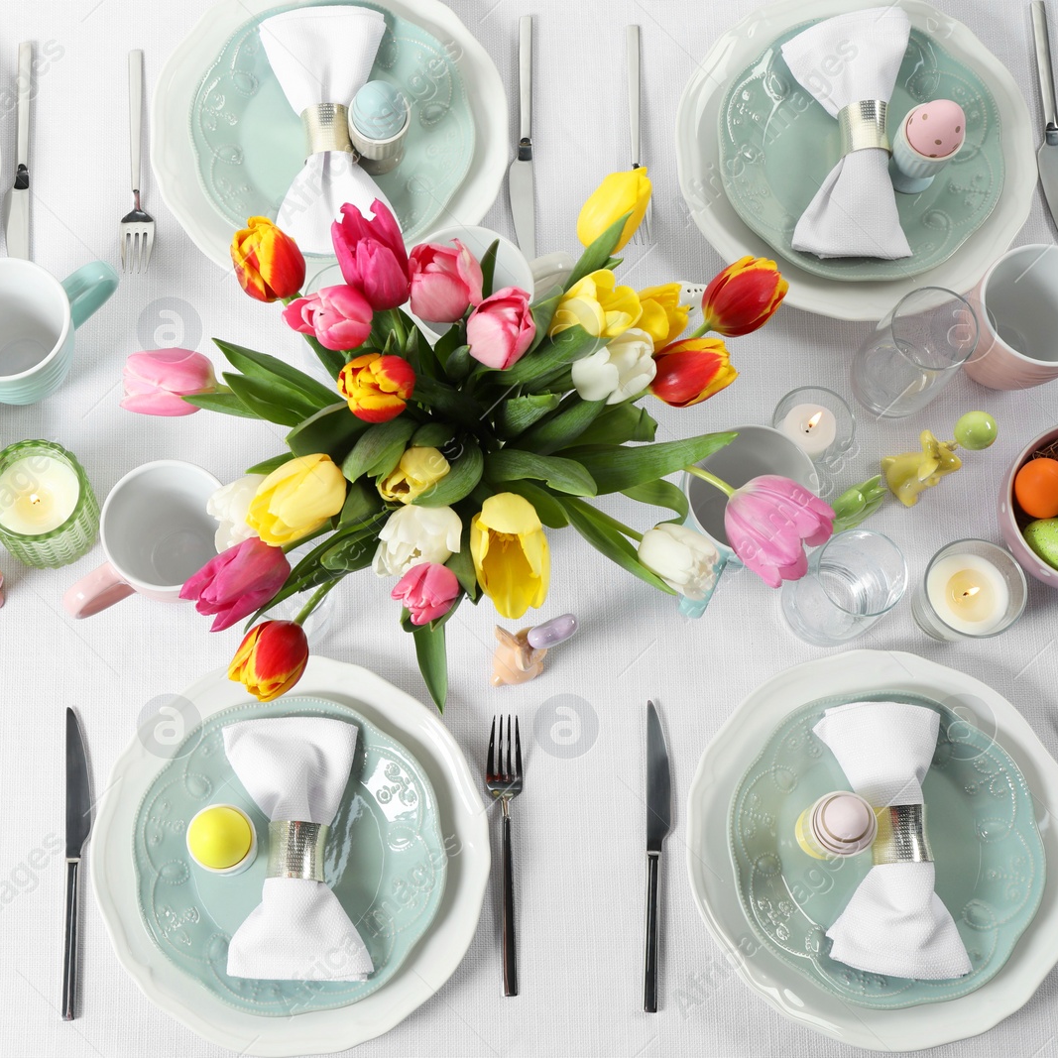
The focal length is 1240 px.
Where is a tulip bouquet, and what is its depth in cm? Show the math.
Location: (452, 427)
Endpoints: (214, 503), (775, 308)
Size in pixels = sqrt((775 - 214)^2 + (503 - 308)^2) = 594 px
Physical size ≈ 29.9 cm
Distance = focal length * physical size / size in pixels = 1240 * 29.9 / 594 = 62.4 cm
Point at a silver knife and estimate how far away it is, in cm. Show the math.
Location: (654, 838)
Endpoints: (648, 1012), (654, 705)
Size in pixels = sqrt((654 - 648)^2 + (1012 - 705)^2) = 307 px
Physical size ≈ 22.1 cm
Distance = focal length * physical size / size in pixels = 1240 * 22.1 / 307 = 89.3 cm
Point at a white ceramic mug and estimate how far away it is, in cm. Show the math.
Location: (151, 536)
Endpoints: (88, 616), (202, 468)
Size in pixels = sqrt((202 - 88)^2 + (616 - 468)^2) = 187 px
Physical size ≈ 12.8 cm
Distance = focal length * physical size / size in pixels = 1240 * 12.8 / 187 = 84.9 cm
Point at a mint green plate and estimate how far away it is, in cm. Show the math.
Location: (355, 864)
Endpoints: (139, 880), (444, 848)
Size in pixels = sqrt((444 - 139)^2 + (880 - 848)^2) = 307 px
Physical size ≈ 21.3 cm
Distance = focal length * physical size / size in pixels = 1240 * 21.3 / 307 = 86.0 cm
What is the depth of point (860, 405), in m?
0.95
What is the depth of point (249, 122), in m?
0.96
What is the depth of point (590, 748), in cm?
90.8
